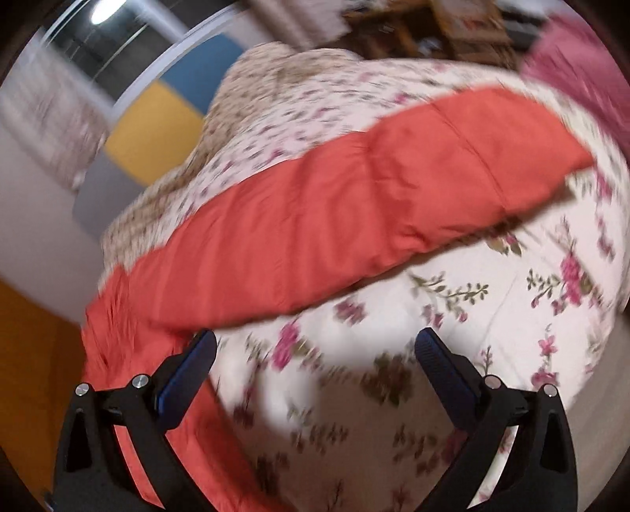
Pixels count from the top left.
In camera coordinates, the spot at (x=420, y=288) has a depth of 131mm.
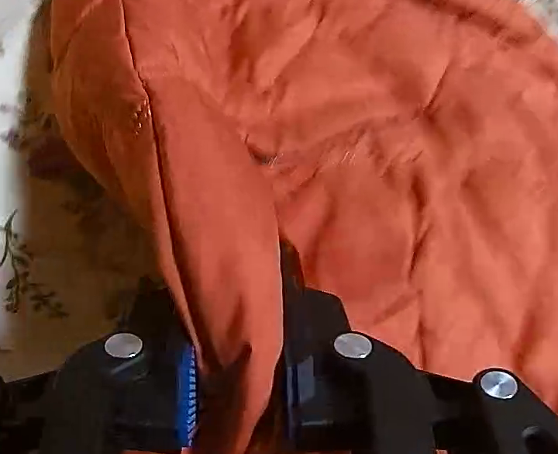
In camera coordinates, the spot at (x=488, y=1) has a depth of 365mm.
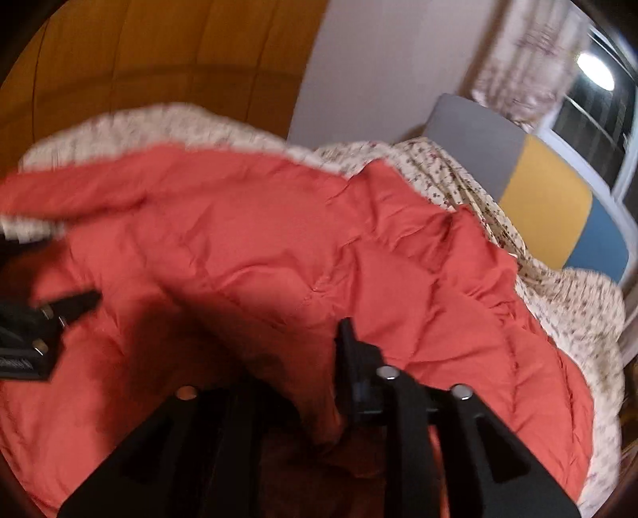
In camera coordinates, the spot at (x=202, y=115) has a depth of 444mm.
